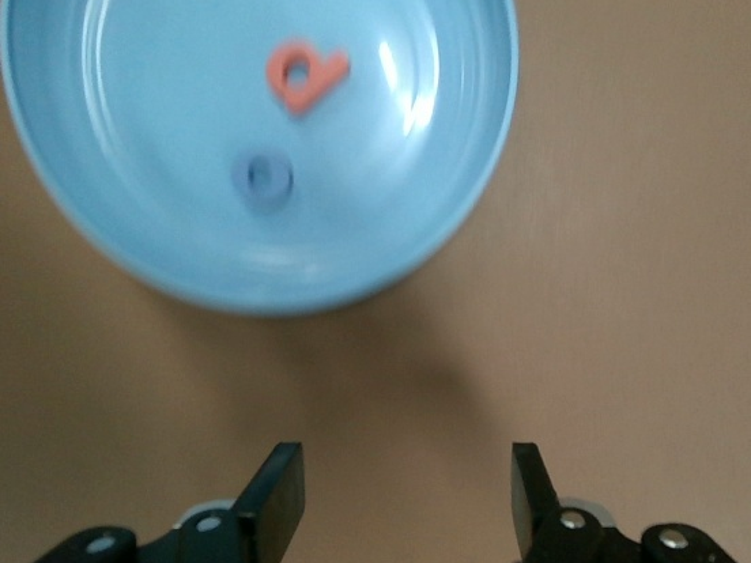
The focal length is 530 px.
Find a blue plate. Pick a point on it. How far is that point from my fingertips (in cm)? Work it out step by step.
Where the fingertips would meet: pixel (406, 466), depth ≈ 16.4 cm
Blue plate: pixel (249, 206), depth ≈ 22.7 cm
Forward = object depth - fingertip depth = 22.7 - 16.4 = 6.3 cm
Right of the fingertips ≈ -7.1 cm
Down from the fingertips ≈ -8.9 cm
Total distance = √(forward² + right² + down²) = √(6.3² + (-7.1)² + (-8.9)²) = 13.0 cm
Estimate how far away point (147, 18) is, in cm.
21.8
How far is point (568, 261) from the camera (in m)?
0.24
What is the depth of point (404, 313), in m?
0.24
